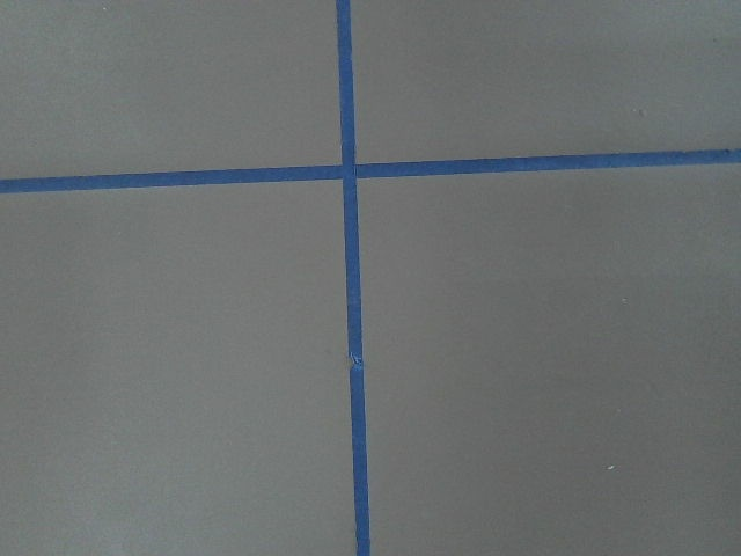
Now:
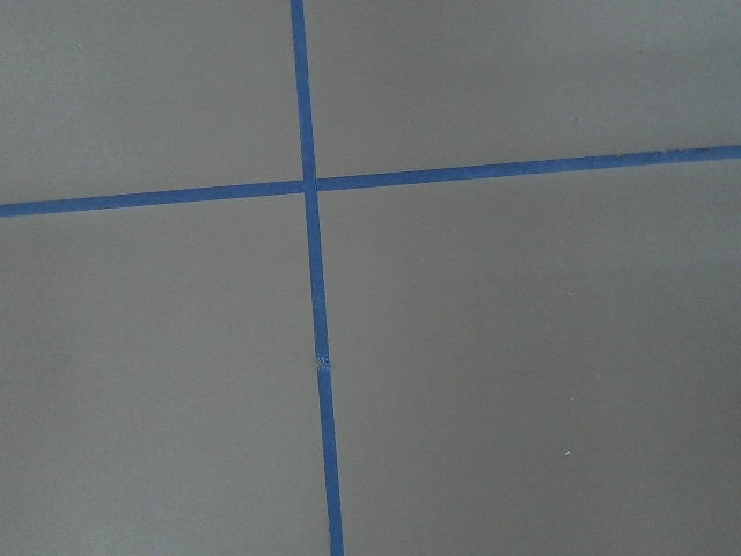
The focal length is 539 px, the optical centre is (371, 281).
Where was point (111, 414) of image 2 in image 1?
[130, 406]
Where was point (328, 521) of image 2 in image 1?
[355, 527]
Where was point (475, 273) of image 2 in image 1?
[522, 273]
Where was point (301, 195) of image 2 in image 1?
[339, 181]
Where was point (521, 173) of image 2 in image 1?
[578, 167]
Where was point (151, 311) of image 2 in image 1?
[174, 299]
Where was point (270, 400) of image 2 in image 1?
[298, 398]
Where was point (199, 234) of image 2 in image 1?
[228, 219]
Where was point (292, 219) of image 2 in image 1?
[328, 207]
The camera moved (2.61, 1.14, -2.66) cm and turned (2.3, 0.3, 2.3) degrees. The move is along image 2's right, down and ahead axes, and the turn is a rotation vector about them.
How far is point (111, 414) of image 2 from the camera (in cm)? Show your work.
In image 1: (130, 406)
Lens distortion: small
Without the rotation = (130, 406) rotated by (-2.3, -0.3, -2.3) degrees = (130, 439)
Shift in y = 439 − 414 = 25 px
Pixels from centre = 439 − 281 = 158 px
Depth = (focal length × move down − pixels from centre × move ahead) / shift = (539 × 1.14 − 158 × (-2.66)) / 25 = (614.46 − (-420.28)) / 25 = 1034.74 / 25 = 41.4 cm
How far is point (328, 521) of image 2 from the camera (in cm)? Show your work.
In image 1: (355, 527)
Lens distortion: small
Without the rotation = (355, 527) rotated by (-2.3, -0.3, -2.3) degrees = (362, 554)
Shift in x = 362 − 328 = 34 px
Pixels from centre = 362 − 371 = -9 px
Depth = (focal length × move right − pixels from centre × move ahead) / shift = (539 × 2.61 − (-9) × (-2.66)) / 34 = (1406.79 − 23.94) / 34 = 1382.85 / 34 = 40.7 cm
